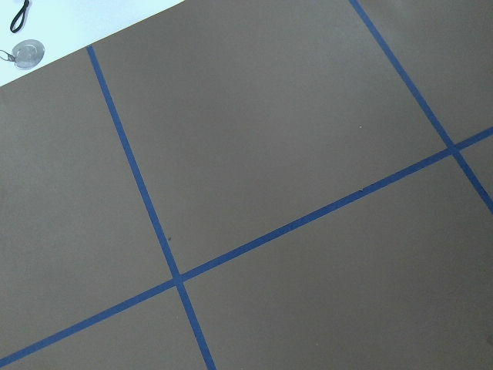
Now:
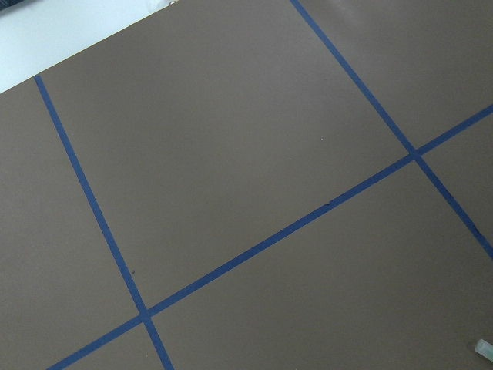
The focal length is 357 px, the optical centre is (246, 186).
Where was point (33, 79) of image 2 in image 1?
[85, 49]
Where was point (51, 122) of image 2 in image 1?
[100, 92]
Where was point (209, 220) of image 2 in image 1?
[244, 197]
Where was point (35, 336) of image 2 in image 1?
[75, 289]
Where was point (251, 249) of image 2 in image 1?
[282, 227]
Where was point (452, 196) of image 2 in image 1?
[487, 193]
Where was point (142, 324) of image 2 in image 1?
[175, 287]
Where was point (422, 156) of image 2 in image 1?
[460, 152]
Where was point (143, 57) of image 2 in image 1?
[191, 34]
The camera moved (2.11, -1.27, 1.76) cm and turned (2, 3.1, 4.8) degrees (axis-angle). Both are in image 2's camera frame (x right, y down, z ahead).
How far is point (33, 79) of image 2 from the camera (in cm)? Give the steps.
Match in image 1: (85, 49)
Lens distortion: small
Corrected for the turn = (85, 49) rotated by (-2, -3.1, -4.8) degrees = (53, 74)
Parallax in x = 53 - 33 = 20 px
Pixels from centre = 53 - 246 = -193 px
Depth = (focal length · move right - pixels from centre · move ahead) / parallax = (357 · 2.11 - (-193) · 1.76) / 20 = (753.27 - (-339.68)) / 20 = 1092.95 / 20 = 54.6 cm
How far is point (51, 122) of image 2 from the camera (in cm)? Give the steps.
Match in image 1: (100, 92)
Lens distortion: small
Corrected for the turn = (100, 92) rotated by (-2, -3.1, -4.8) degrees = (71, 117)
Parallax in x = 71 - 51 = 20 px
Pixels from centre = 71 - 246 = -175 px
Depth = (focal length · move right - pixels from centre · move ahead) / parallax = (357 · 2.11 - (-175) · 1.76) / 20 = (753.27 - (-308)) / 20 = 1061.27 / 20 = 53.1 cm
